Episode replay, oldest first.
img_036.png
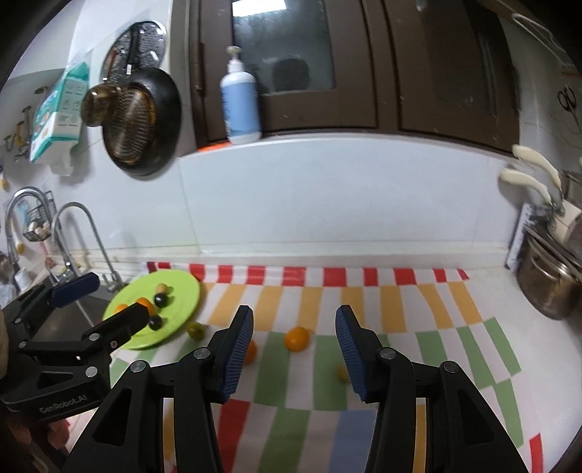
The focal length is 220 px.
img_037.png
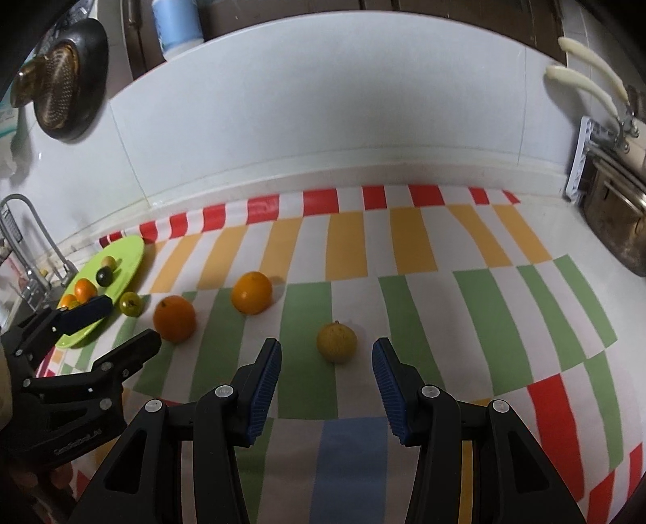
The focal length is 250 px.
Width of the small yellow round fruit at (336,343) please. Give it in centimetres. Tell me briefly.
Edge to edge, the small yellow round fruit at (336,343) spans 2.7 cm.
